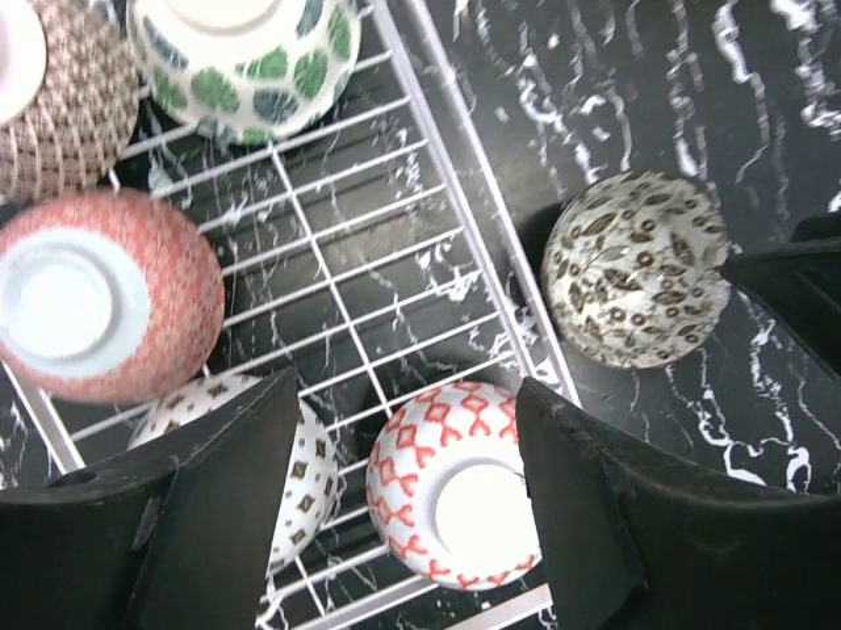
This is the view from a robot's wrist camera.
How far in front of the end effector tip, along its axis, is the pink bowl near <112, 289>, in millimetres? It's 73 mm.
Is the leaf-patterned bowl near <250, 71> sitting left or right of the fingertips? Left, no doubt.
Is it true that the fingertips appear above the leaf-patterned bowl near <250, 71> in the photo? No.
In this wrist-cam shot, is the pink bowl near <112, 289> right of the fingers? No.
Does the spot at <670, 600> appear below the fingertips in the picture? Yes.
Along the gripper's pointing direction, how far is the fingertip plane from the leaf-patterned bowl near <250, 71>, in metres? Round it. 0.16 m forward.
